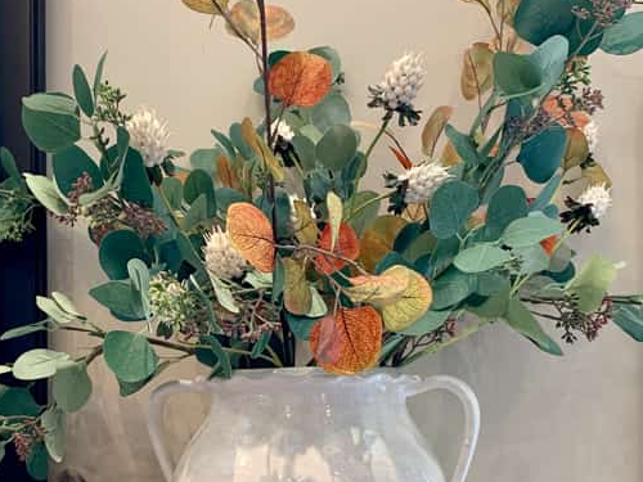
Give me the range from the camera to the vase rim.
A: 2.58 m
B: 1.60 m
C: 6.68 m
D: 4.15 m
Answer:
B
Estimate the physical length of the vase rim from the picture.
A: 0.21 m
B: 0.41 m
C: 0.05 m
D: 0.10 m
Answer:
A
